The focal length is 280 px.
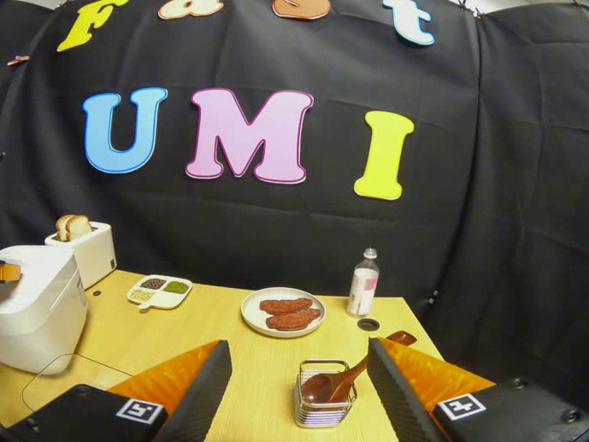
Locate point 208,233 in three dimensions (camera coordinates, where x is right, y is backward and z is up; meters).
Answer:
(-0.270, -0.827, -0.045)

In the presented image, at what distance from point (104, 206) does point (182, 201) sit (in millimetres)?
294

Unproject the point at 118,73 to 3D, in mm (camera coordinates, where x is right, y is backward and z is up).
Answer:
(-601, -661, 574)

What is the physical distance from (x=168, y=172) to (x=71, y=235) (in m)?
0.369

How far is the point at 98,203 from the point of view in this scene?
757 millimetres

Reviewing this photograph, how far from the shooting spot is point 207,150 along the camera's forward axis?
766 mm

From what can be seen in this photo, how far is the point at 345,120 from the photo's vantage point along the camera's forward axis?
0.800 meters

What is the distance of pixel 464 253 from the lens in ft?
2.952

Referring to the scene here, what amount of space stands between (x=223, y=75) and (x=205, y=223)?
533 mm

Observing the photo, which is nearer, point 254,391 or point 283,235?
point 254,391

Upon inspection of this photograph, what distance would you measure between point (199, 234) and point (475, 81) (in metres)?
1.275

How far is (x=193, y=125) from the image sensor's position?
745 mm

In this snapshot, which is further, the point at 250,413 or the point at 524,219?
the point at 524,219

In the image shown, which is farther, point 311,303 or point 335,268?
point 335,268

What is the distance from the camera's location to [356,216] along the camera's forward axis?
87.2 centimetres

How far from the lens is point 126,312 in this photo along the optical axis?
55.0 centimetres

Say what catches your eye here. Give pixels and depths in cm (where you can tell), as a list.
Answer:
- wire chopstick holder (324, 398)
- small bottle (363, 282): 63.7 cm

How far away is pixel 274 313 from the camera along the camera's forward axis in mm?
628
